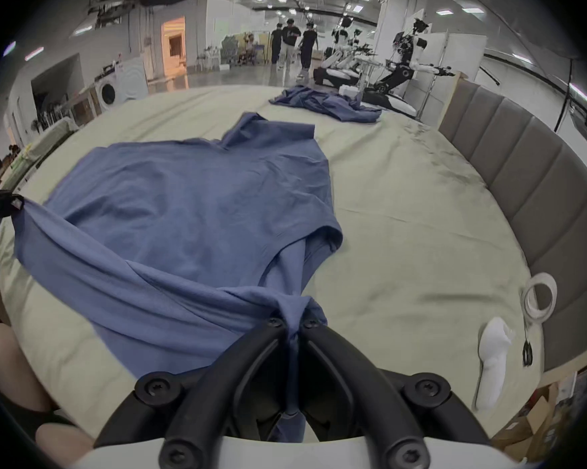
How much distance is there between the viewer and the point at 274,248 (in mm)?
191

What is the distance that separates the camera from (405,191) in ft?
0.999

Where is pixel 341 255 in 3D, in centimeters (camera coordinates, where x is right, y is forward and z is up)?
(5.5, 21.0, -2.3)

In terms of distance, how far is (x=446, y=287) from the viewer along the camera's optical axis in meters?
0.197

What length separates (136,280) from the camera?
12.9cm

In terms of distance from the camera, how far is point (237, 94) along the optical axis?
0.583 metres

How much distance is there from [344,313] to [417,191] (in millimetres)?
283

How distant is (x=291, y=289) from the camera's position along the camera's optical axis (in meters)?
0.171

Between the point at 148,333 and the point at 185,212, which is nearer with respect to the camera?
the point at 148,333

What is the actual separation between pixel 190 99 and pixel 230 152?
1.749ft

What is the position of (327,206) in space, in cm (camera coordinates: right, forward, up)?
(4.4, 23.6, 3.5)

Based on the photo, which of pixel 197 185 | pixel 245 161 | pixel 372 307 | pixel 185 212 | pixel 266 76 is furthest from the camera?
pixel 266 76

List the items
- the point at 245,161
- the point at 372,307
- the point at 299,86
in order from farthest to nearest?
the point at 299,86 > the point at 245,161 > the point at 372,307

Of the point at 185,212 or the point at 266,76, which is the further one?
the point at 266,76

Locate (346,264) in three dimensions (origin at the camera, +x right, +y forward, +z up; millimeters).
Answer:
(58, 203, -33)

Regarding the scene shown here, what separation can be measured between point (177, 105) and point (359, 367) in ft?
2.702

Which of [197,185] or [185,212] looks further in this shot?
[197,185]

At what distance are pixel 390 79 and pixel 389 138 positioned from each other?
2.140 meters

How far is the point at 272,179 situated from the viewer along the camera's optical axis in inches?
10.15

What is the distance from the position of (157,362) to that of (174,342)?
27 mm

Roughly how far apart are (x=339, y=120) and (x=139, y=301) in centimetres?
59.1

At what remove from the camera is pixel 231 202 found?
0.747 feet

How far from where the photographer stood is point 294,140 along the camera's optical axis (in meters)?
0.338
